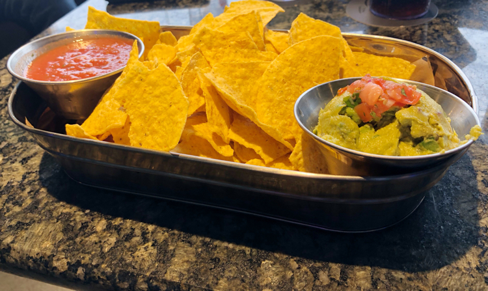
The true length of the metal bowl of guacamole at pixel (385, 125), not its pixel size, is 95 millimetres.
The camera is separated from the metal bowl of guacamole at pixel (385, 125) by 208 millimetres.
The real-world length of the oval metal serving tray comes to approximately 243 millimetres.
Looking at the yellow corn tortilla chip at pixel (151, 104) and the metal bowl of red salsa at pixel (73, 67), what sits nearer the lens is the yellow corn tortilla chip.
